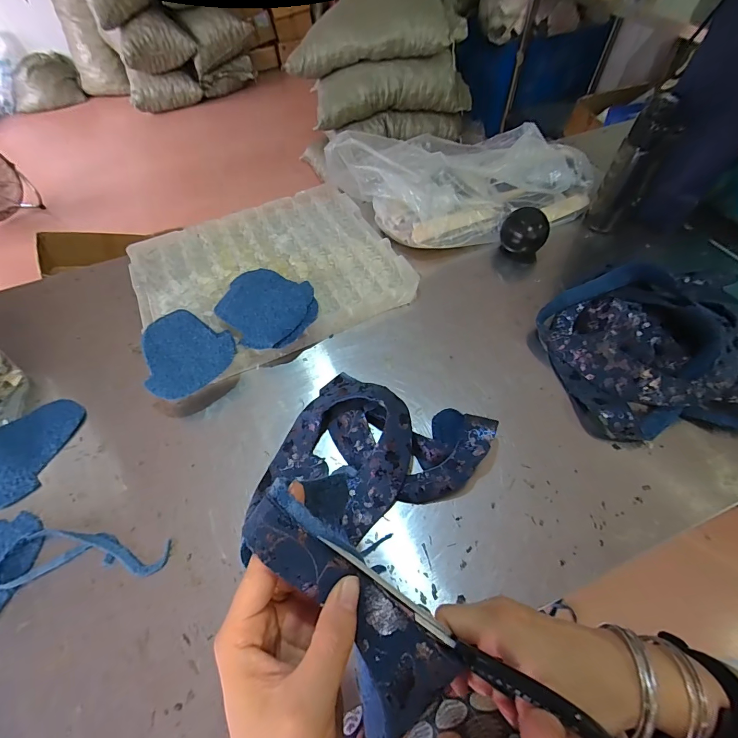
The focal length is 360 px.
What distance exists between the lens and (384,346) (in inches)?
22.79

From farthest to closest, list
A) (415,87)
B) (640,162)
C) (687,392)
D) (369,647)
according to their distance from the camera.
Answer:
(415,87)
(640,162)
(687,392)
(369,647)

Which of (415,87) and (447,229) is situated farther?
(415,87)

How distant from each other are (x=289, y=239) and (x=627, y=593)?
1.865 metres

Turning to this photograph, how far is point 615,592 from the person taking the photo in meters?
1.499

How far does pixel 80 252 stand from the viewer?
5.686 feet

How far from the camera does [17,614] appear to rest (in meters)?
0.397

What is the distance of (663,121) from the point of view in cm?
56.5

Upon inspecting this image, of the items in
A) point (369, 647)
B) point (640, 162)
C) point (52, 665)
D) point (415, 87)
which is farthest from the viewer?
point (415, 87)

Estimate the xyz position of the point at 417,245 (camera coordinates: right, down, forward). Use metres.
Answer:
(0.090, -0.232, 0.675)

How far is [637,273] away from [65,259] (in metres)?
2.198

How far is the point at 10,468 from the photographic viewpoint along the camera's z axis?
0.484 m

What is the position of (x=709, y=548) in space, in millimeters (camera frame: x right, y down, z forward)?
(1176, 620, 1246)

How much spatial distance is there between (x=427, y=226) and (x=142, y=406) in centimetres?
55.8

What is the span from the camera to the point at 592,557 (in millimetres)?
400

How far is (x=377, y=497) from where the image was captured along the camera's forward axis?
0.436 meters

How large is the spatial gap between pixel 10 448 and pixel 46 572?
194 millimetres

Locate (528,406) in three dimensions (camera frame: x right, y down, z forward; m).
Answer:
(0.226, 0.053, 0.508)

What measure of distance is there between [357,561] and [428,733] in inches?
13.15

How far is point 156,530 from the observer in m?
0.436

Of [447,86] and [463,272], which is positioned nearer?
[463,272]

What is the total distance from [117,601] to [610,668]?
0.460m

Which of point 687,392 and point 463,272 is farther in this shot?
point 463,272
